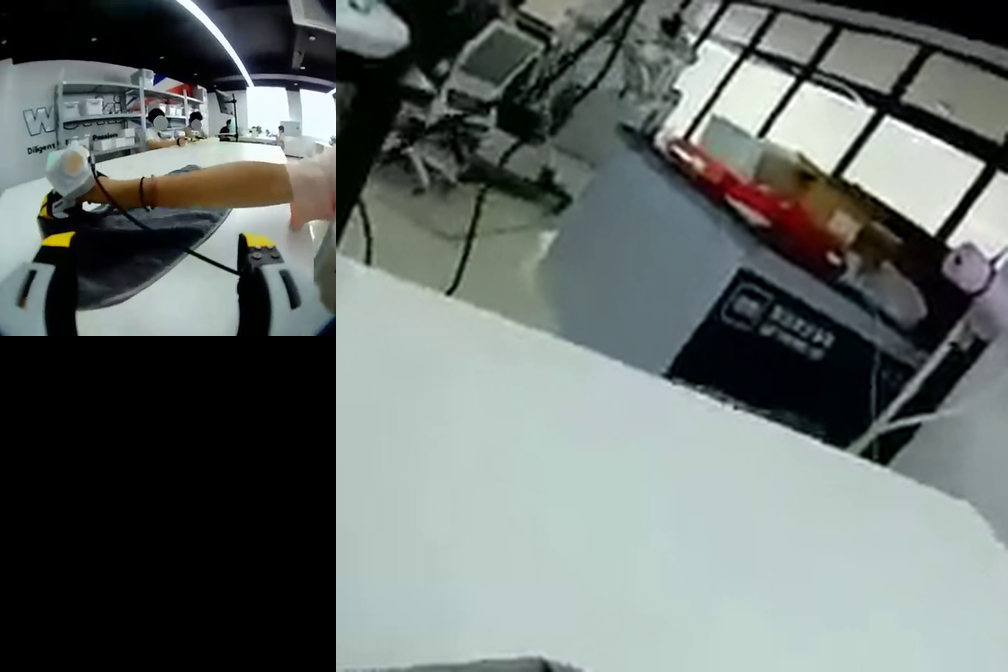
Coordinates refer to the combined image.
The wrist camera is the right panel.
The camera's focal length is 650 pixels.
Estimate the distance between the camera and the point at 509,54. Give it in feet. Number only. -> 9.2
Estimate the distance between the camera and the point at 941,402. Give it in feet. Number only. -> 7.4
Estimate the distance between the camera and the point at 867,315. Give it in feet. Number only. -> 6.8
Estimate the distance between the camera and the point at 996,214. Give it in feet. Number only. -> 10.0
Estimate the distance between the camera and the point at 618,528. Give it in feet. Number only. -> 0.9
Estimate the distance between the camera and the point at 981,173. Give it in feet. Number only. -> 10.5
